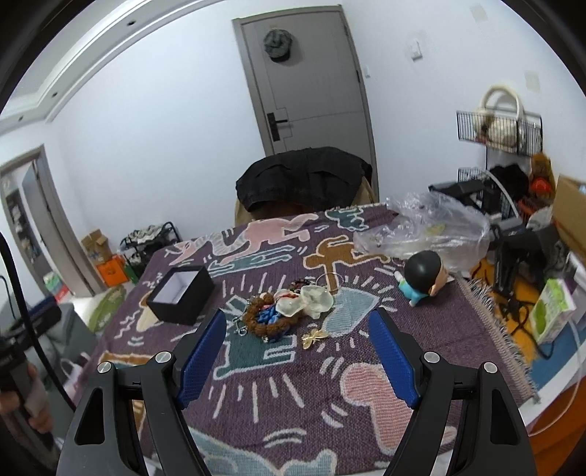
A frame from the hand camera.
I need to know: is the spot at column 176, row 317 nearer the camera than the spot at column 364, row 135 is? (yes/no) yes
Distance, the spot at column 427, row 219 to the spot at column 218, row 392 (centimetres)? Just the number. 47.3
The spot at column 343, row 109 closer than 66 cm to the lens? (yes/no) no
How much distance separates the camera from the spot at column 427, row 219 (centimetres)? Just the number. 39.4
